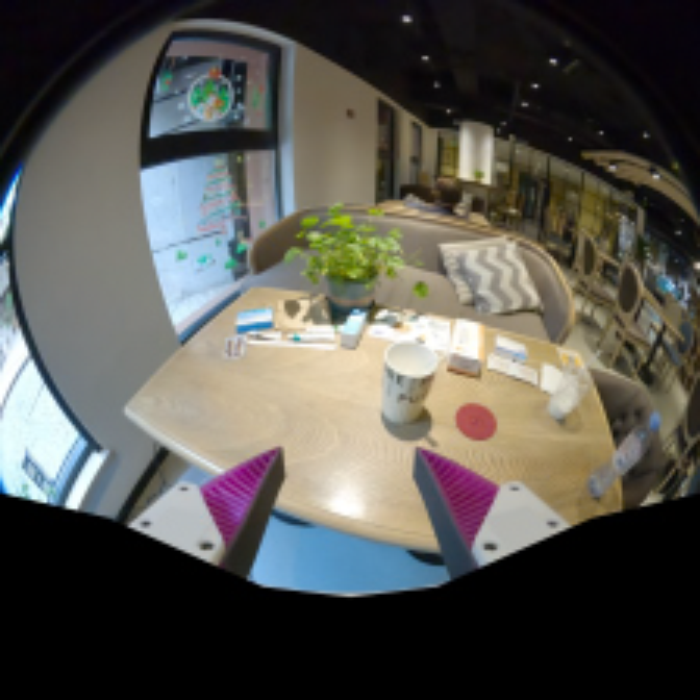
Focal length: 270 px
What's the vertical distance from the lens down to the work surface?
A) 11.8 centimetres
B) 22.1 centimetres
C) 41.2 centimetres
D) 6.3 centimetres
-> C
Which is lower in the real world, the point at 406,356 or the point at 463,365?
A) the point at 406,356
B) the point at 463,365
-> B
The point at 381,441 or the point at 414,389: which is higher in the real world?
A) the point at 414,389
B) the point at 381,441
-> A
